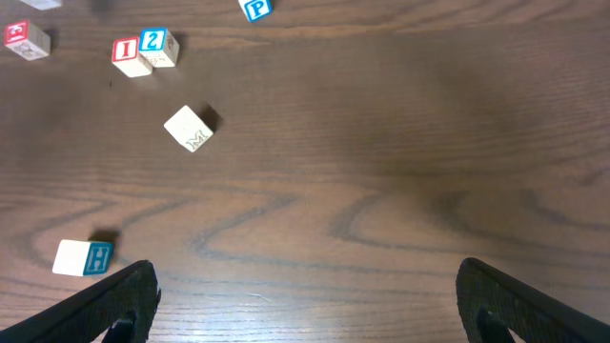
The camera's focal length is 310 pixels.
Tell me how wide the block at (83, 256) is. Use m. roughly 0.031 m
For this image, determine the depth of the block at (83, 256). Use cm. Roughly 28.1 cm from the viewpoint.
